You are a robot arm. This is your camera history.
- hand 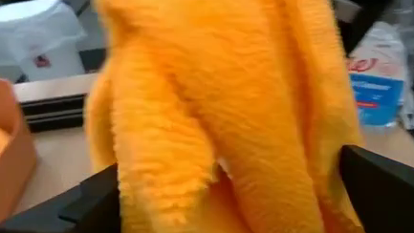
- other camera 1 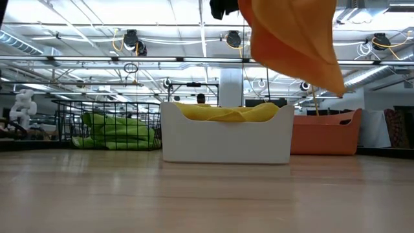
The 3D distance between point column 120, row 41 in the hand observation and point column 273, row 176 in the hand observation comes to fifty-two millimetres.
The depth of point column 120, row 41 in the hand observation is seventy-five millimetres.
